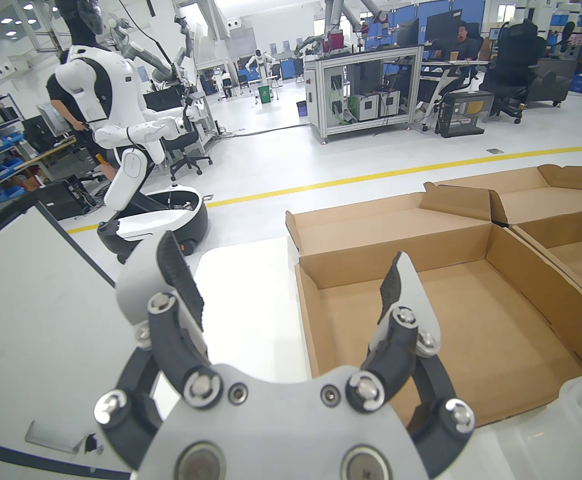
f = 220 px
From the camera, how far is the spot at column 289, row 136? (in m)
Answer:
Close to 3.25 meters.
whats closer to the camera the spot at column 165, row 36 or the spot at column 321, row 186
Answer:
Pretty sure it's the spot at column 321, row 186.
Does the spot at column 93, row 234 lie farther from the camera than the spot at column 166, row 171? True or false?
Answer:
false
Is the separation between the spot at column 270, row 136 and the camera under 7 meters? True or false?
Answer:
true
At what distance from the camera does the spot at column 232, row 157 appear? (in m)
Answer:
Roughly 3.03 meters from the viewpoint.
